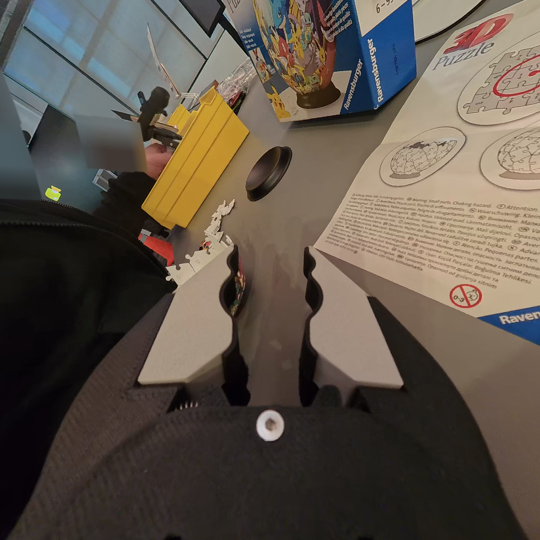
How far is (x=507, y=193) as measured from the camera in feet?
0.369

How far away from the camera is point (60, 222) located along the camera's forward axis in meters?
0.264

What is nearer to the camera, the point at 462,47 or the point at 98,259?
the point at 462,47

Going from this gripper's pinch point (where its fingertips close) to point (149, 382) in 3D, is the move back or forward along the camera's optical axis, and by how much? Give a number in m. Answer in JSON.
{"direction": "back", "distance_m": 0.091}

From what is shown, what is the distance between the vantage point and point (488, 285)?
104 mm

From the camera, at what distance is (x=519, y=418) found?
0.272ft

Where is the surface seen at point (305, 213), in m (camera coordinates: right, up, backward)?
(0.036, 0.057, -0.230)

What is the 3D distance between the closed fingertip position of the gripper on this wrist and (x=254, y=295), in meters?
0.093

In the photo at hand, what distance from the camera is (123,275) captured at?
0.890 feet

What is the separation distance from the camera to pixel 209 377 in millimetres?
67

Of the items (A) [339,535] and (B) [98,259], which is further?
(B) [98,259]

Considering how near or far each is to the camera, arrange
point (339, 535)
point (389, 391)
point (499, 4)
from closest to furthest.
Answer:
1. point (339, 535)
2. point (389, 391)
3. point (499, 4)

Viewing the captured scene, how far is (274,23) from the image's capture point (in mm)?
224

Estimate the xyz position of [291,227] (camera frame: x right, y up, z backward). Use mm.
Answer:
(22, 45, -237)

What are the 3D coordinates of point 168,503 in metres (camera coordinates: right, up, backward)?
(-0.018, -0.041, -0.039)

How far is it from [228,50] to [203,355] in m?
5.759

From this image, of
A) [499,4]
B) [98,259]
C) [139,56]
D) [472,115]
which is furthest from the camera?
[139,56]

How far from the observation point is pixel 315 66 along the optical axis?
21.7 cm

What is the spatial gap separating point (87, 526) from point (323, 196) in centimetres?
23.1

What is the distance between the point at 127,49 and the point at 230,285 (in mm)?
5577

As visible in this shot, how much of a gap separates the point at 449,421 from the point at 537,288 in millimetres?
82

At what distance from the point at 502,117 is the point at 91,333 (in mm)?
348

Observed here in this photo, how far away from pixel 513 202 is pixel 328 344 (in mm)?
119

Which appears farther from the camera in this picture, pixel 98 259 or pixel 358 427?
pixel 98 259

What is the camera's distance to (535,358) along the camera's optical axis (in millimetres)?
86

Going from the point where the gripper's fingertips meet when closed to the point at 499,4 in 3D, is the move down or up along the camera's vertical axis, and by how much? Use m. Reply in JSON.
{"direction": "up", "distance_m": 0.178}

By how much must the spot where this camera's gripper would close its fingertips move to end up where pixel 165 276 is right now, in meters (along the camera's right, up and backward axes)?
(-0.157, -0.024, -0.188)
